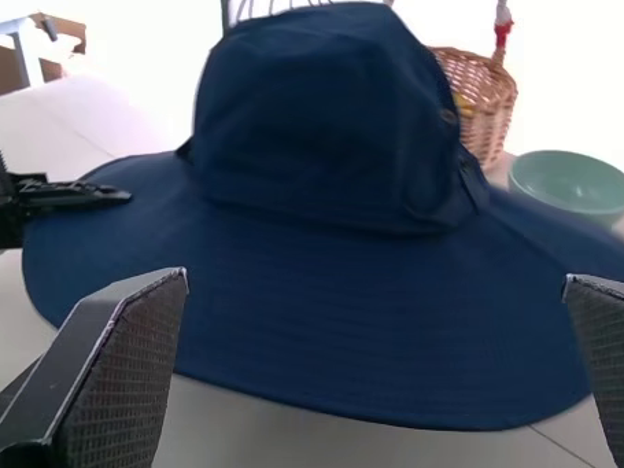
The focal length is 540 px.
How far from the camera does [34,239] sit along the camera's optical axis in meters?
0.334

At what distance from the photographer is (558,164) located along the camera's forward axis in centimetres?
64.5

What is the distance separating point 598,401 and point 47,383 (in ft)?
0.285

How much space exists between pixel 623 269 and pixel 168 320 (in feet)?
0.803

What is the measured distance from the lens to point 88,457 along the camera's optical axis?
61mm

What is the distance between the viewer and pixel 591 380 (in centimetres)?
9.6

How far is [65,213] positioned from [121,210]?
0.043 meters

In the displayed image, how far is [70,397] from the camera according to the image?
0.060 m

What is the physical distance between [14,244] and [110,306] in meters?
0.334

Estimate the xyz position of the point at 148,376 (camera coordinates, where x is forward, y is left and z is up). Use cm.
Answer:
(8.2, 2.5, -2.2)

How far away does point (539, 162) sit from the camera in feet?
2.097

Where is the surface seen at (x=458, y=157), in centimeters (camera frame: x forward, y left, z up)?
(29.8, -8.0, 4.1)

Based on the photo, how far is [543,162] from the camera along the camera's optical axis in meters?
0.641

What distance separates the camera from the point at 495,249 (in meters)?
0.274

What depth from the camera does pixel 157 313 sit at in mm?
87

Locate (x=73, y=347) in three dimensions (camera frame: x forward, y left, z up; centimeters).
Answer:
(6.7, 3.0, -1.5)

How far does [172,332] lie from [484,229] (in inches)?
8.82

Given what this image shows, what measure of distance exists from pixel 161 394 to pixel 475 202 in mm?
243
